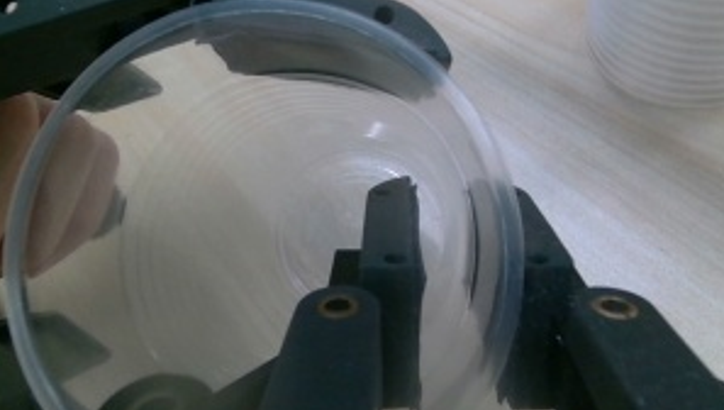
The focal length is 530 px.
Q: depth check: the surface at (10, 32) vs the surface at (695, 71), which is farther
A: The surface at (695, 71) sits farther back.
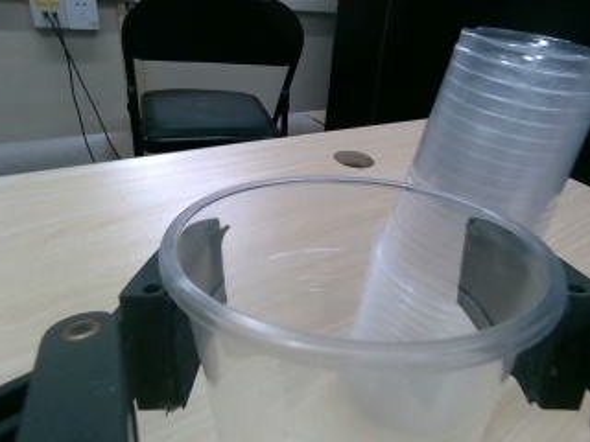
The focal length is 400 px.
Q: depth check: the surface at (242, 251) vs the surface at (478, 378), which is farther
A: The surface at (242, 251) sits farther back.
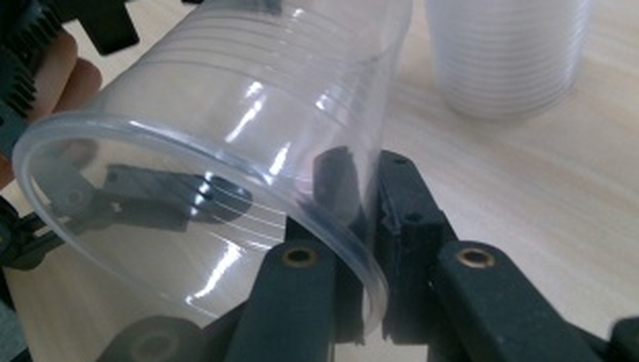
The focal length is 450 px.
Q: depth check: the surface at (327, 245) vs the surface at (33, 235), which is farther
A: The surface at (33, 235) sits farther back.
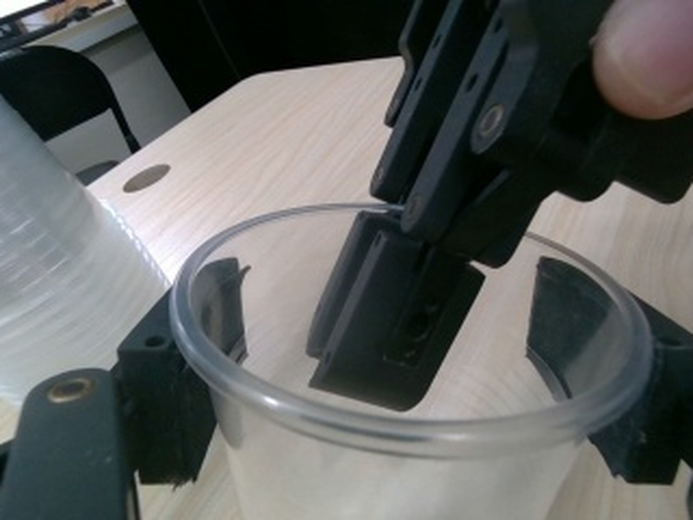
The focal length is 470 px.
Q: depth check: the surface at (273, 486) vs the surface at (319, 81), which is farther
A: The surface at (319, 81) sits farther back.
